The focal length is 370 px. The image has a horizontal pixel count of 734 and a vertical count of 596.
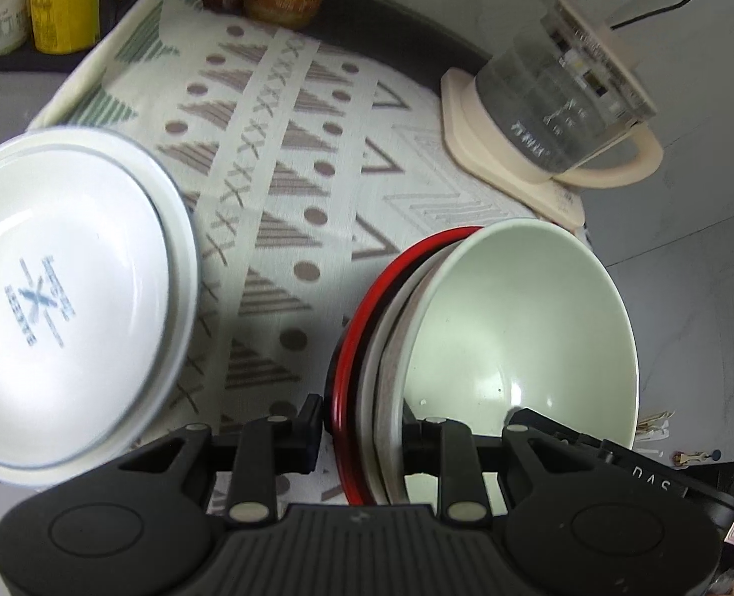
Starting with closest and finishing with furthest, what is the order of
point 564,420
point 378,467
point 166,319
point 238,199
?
point 378,467
point 166,319
point 564,420
point 238,199

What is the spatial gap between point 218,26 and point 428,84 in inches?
9.01

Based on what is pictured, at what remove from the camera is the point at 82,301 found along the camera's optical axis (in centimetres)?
16.5

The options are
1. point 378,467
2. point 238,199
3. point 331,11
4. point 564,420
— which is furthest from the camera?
point 331,11

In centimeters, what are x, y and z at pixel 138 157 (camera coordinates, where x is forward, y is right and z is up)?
(16.9, -12.7, 8.0)

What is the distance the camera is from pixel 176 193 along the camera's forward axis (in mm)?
172

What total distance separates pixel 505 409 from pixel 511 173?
250 mm

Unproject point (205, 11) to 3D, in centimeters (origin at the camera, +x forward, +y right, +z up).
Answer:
(25.6, -15.3, 28.3)

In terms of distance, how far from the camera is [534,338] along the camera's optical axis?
0.194 meters

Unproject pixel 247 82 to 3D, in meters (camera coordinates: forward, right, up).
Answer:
(0.261, -0.098, 0.181)

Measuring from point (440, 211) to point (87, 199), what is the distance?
0.270 meters

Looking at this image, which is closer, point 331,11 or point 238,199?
point 238,199

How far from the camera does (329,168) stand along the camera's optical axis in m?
0.273

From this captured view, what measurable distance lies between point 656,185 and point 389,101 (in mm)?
611

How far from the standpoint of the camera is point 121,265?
177mm

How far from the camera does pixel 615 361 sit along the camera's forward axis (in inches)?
6.60

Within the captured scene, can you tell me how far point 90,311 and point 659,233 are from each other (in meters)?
1.057

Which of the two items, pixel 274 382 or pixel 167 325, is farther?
pixel 274 382

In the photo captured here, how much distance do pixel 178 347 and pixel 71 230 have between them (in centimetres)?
10.8

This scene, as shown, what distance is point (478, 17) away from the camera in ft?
1.104

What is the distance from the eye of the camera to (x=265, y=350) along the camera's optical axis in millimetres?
215

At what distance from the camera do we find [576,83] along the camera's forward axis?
0.236 metres

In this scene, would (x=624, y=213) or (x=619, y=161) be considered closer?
(x=619, y=161)
